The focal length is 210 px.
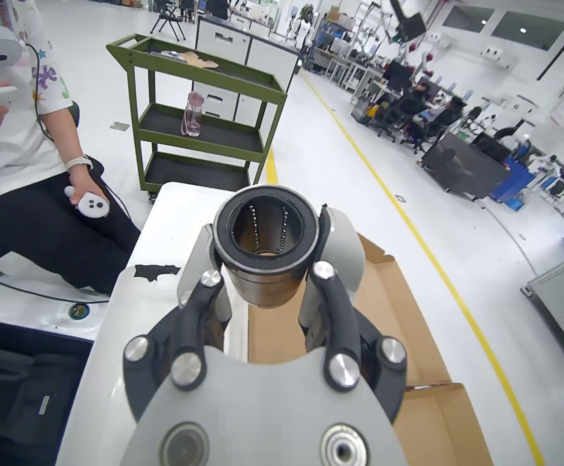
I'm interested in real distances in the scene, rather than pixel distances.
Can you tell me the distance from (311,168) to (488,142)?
2335 millimetres

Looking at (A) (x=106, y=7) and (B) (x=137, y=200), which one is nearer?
(B) (x=137, y=200)

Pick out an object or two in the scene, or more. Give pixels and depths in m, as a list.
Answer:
- steel linear bearing [264,268]: 0.096 m
- green cart [198,128]: 1.108 m

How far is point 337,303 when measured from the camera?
7.6 centimetres

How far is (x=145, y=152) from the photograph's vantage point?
4.839 feet

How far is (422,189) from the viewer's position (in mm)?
2543

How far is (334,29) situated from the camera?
13.534 feet

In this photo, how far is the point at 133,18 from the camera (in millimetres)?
3760

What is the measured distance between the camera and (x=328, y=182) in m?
2.00

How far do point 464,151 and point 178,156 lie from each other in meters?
3.25

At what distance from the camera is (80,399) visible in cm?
20.9

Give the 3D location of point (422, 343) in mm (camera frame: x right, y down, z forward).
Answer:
(343, 277, 466)

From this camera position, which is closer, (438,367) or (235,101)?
(438,367)

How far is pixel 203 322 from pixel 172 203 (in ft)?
1.79

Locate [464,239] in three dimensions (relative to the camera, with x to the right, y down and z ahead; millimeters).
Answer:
(1960, 151, 2071)

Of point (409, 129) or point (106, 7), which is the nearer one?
point (409, 129)

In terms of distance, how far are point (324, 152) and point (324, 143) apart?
246 millimetres

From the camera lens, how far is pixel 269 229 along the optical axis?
13.3 cm
